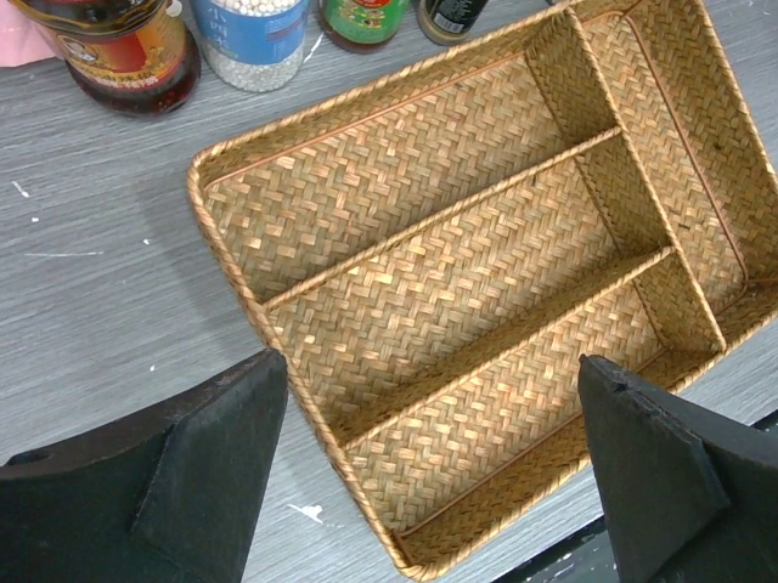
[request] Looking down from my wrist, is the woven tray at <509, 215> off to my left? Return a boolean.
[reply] False
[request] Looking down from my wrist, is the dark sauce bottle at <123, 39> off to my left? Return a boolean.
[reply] True
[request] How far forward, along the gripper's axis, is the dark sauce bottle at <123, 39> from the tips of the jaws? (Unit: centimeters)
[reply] 14.1 cm
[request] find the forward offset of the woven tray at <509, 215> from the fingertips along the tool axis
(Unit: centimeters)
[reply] 19.8 cm
